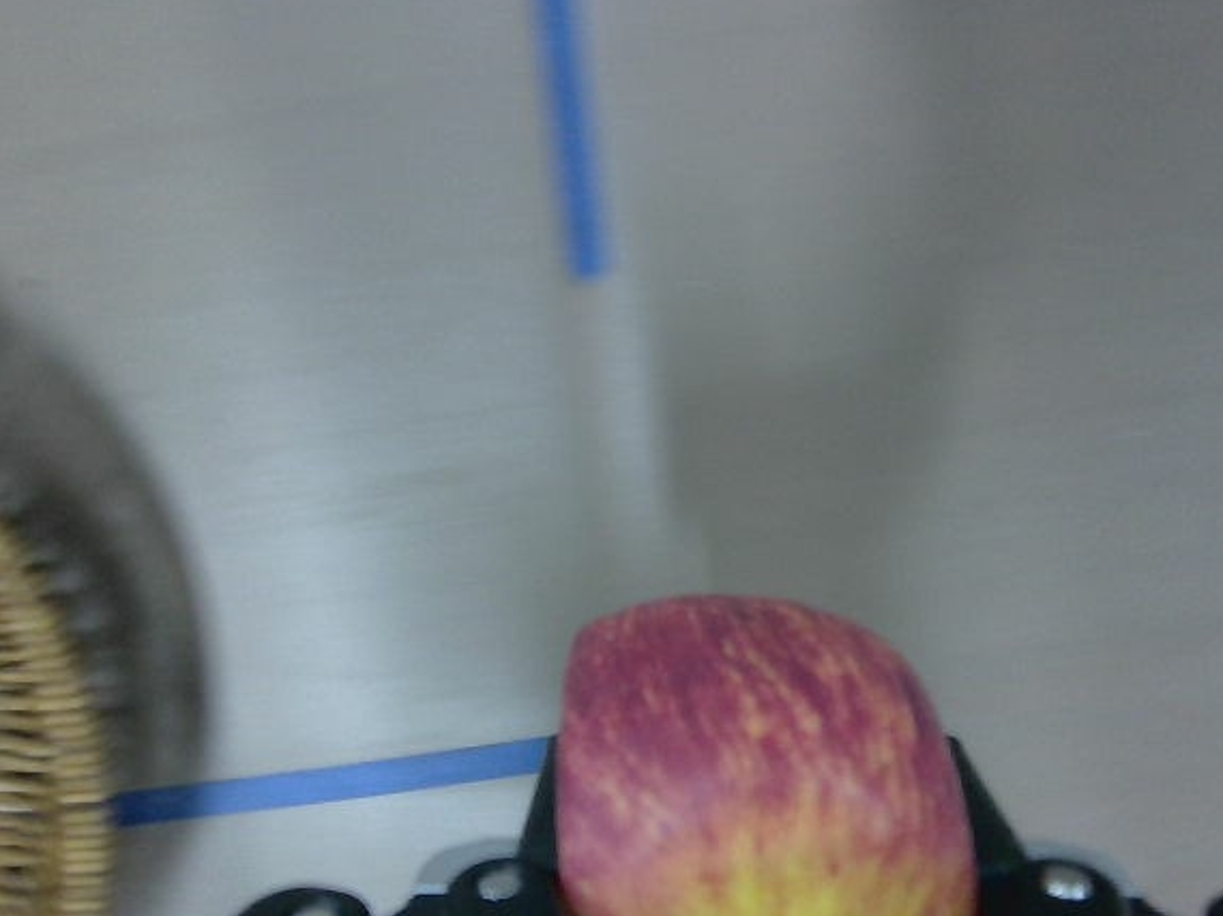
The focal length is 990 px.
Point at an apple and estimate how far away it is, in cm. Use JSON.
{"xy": [762, 829], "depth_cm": 11.1}
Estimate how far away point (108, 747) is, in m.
0.25
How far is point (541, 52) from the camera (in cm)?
22.5
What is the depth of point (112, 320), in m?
0.24
